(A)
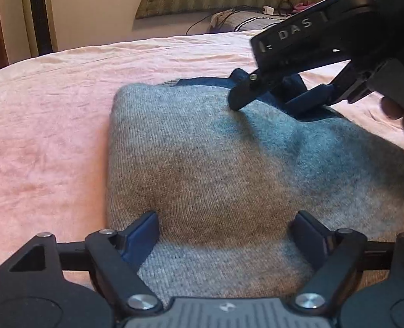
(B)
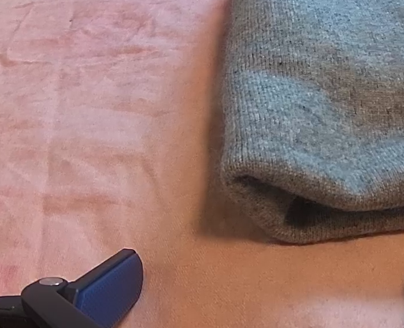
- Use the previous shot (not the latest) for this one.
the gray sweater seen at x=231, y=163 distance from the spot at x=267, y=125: 0.054 meters
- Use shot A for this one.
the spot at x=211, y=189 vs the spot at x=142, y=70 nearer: the spot at x=211, y=189
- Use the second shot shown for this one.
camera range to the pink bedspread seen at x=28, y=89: 0.259 meters
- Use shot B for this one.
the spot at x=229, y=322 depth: 0.134 meters
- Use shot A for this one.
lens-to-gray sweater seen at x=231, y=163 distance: 0.168 meters
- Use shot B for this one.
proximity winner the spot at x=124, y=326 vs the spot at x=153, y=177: the spot at x=124, y=326
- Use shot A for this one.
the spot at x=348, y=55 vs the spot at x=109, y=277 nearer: the spot at x=109, y=277
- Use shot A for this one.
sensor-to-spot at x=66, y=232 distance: 0.172 meters
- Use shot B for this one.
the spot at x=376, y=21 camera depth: 0.210 meters
